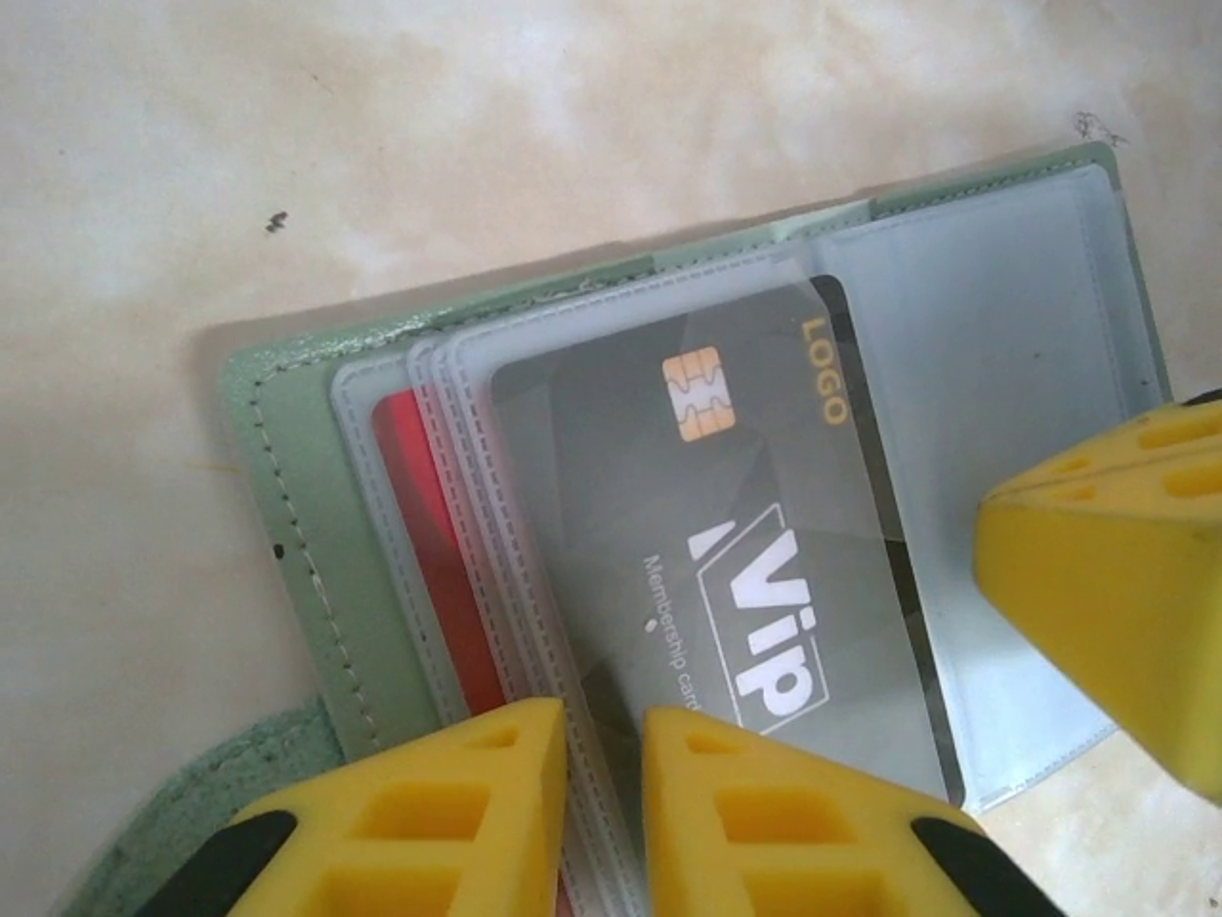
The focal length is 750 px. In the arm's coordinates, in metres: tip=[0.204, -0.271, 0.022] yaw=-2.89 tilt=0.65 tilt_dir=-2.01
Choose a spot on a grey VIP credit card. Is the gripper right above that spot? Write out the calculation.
Grey VIP credit card: at (764, 516)
Going straight down, the gripper lands at: (602, 737)
Gap right in the image ~ 0.024 m
Gap up in the image ~ 0.028 m
Image right, in the arm's axes = (cos(yaw), sin(yaw)) = (cos(-2.89), sin(-2.89)) = (-0.969, -0.249)
Image up, in the arm's axes = (-sin(yaw), cos(yaw)) = (0.249, -0.969)
Move = gap right * image right + gap up * image up = 0.024 * (-0.969, -0.249) + 0.028 * (0.249, -0.969) = (-0.016, -0.033) m
Target = tip + move = (0.204, -0.271) + (-0.016, -0.033) = (0.188, -0.304) m
Length of the move = sqrt((-0.016)**2 + (-0.033)**2) = 0.037 m
Lined up (within 0.02 m)? 0.037 >= 0.02, so no
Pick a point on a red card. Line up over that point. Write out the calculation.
Red card: at (430, 533)
Going straight down, the gripper lands at: (602, 737)
Gap right in the image ~ -0.020 m
Gap up in the image ~ 0.026 m
Image right, in the arm's axes = (cos(yaw), sin(yaw)) = (cos(-2.89), sin(-2.89)) = (-0.969, -0.249)
Image up, in the arm's axes = (-sin(yaw), cos(yaw)) = (0.249, -0.969)
Move = gap right * image right + gap up * image up = -0.020 * (-0.969, -0.249) + 0.026 * (0.249, -0.969) = (0.026, -0.020) m
Target = tip + move = (0.204, -0.271) + (0.026, -0.020) = (0.230, -0.291) m
Length of the move = sqrt(0.026**2 + (-0.020)**2) = 0.033 m
Already lined up (within 0.02 m)? 0.033 >= 0.02, so no
